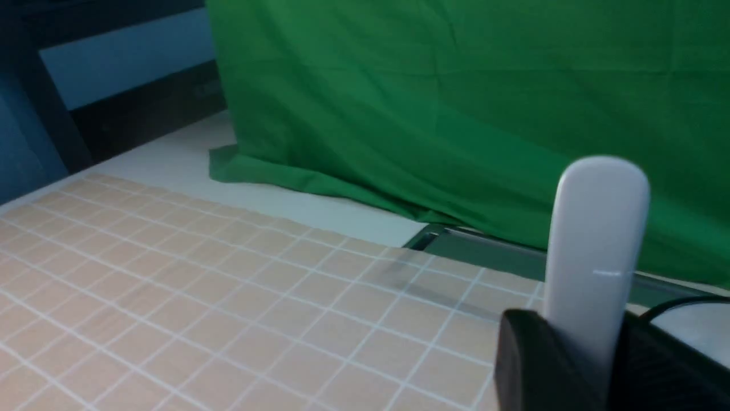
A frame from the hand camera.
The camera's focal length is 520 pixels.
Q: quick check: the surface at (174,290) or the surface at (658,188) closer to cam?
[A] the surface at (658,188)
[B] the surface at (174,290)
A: [A] the surface at (658,188)
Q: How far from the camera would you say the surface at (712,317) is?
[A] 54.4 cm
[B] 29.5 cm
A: [B] 29.5 cm
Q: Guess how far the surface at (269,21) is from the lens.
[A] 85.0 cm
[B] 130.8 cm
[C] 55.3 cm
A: [C] 55.3 cm
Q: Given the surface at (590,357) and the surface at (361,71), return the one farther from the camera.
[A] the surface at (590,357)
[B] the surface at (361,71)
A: [B] the surface at (361,71)
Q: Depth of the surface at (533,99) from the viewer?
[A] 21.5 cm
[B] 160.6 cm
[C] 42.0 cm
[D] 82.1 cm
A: [C] 42.0 cm
